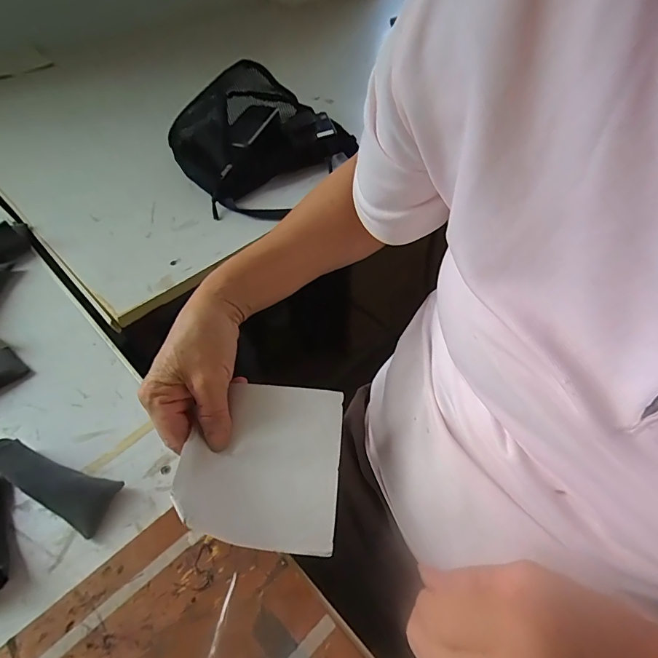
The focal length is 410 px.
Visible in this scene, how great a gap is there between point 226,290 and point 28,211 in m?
0.433

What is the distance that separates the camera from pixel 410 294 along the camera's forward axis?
37.60 inches

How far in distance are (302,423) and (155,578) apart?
0.145m

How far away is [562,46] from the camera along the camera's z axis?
15.0 cm

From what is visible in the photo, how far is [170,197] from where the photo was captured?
574mm

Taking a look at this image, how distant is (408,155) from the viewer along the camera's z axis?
0.235 metres

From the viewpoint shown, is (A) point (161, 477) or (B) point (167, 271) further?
(B) point (167, 271)

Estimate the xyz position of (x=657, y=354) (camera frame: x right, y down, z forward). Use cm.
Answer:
(12.9, 1.0, 16.0)

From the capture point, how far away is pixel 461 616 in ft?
0.618

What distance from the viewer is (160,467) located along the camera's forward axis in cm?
34.2

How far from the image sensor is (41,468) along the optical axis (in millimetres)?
320

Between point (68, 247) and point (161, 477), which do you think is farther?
point (68, 247)

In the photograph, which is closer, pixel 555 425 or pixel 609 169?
pixel 609 169

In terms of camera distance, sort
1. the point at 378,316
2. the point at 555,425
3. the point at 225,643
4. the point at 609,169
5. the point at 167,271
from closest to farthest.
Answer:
the point at 609,169, the point at 555,425, the point at 225,643, the point at 167,271, the point at 378,316

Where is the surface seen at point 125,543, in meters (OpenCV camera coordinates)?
(-0.152, 0.160, 0.304)

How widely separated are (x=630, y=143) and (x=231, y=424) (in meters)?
0.274

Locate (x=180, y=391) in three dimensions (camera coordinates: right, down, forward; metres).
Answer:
(-0.103, 0.044, 0.283)

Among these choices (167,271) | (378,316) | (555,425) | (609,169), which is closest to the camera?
(609,169)

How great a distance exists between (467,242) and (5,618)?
1.250 feet

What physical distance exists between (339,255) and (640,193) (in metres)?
0.238

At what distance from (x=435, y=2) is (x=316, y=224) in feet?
0.579

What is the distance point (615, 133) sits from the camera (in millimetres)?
148

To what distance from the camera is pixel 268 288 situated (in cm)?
33.2
